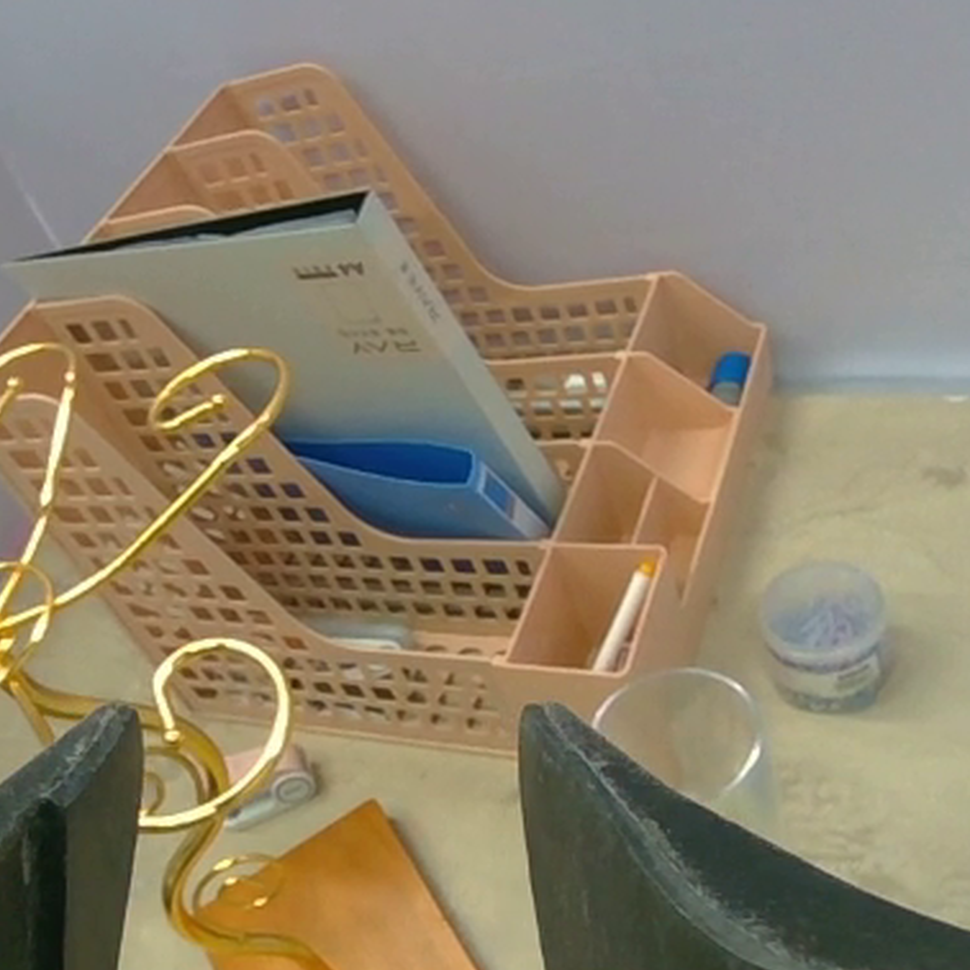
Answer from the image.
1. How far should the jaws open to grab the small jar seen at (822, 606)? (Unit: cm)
Probably around 5.5cm.
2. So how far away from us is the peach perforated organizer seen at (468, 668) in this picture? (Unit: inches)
It's roughly 22.6in from the lens.
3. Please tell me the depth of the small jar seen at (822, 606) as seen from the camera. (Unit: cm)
56.6cm, roughly.
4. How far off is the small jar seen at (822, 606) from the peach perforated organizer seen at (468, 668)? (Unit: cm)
That's roughly 18.3cm.
